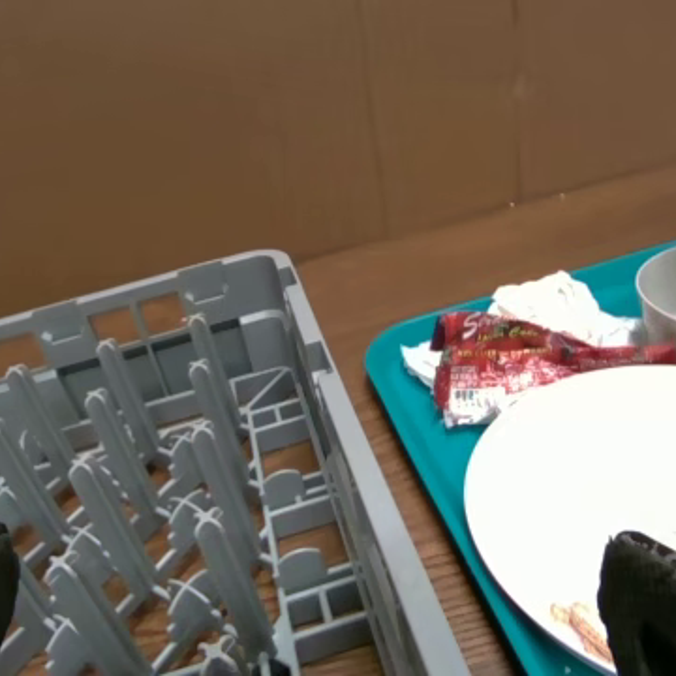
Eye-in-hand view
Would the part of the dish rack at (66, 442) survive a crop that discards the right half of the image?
yes
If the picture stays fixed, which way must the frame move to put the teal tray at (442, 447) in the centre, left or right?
right
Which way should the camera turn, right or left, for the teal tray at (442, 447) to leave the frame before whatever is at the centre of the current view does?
left
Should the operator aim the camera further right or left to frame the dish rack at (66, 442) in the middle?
left
